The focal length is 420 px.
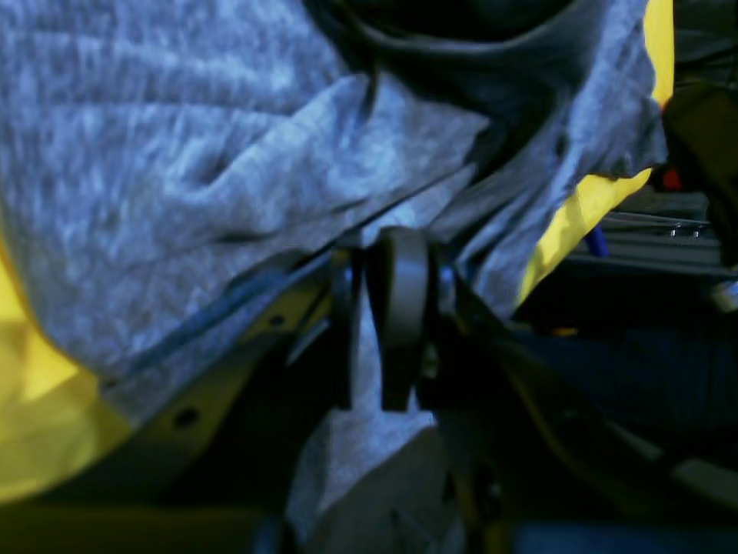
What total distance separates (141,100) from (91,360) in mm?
70

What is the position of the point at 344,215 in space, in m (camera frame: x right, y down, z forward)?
(-0.009, -0.023, 0.154)

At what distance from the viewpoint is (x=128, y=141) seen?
112 millimetres

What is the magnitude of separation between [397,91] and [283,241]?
75mm

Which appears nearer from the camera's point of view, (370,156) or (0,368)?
(0,368)

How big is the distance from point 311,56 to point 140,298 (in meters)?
0.098

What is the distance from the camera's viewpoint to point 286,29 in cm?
14.0

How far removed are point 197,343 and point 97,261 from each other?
1.35 inches

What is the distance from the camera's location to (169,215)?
11.6 centimetres

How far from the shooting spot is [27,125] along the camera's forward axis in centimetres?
9.8

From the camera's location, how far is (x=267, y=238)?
14.3 centimetres

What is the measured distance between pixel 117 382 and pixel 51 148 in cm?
6.0

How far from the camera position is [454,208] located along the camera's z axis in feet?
0.619

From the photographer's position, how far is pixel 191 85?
0.120 metres

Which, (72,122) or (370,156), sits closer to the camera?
(72,122)

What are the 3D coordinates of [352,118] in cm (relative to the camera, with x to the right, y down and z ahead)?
(-0.6, -5.8, 15.4)

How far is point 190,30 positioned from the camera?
0.120 m

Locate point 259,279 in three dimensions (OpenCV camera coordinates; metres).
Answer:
(-0.036, 0.001, 0.141)

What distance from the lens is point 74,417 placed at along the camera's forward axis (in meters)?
0.115

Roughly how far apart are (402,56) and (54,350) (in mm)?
150

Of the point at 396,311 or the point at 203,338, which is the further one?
the point at 203,338
